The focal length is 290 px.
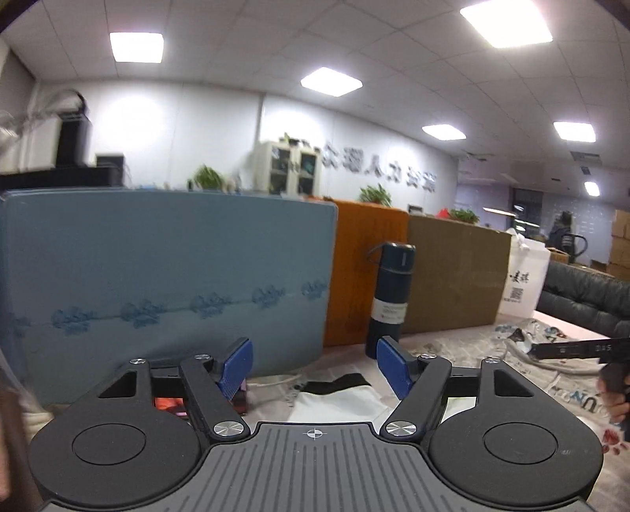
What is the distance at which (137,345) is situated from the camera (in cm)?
28.8

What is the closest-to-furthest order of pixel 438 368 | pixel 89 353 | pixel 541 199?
pixel 438 368 < pixel 89 353 < pixel 541 199

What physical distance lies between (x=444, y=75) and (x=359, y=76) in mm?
996

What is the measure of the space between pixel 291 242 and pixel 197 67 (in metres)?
3.44

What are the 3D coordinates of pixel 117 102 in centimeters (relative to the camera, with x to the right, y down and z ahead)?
(-243.7, -201.9, 253.8)

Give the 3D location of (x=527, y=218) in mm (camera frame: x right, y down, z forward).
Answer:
(4149, -998, 4694)

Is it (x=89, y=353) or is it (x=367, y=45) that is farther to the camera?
(x=367, y=45)

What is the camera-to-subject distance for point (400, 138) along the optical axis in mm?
4560

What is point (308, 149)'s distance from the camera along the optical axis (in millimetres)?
3602

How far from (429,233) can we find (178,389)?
2.097 feet

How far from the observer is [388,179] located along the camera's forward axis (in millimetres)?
4571

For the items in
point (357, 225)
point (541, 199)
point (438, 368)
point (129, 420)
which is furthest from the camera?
point (541, 199)

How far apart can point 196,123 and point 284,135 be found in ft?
3.84

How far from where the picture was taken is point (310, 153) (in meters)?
3.60

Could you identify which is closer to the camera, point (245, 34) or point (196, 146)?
point (245, 34)

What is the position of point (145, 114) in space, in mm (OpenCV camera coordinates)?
(-2094, -1873, 2773)

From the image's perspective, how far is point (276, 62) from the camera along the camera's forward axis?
264.8cm

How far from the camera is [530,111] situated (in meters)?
2.52

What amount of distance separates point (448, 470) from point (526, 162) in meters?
6.03

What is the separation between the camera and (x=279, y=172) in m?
3.49

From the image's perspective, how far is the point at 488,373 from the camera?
79 mm

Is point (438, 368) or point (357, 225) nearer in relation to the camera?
point (438, 368)

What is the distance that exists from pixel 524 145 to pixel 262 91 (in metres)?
4.13
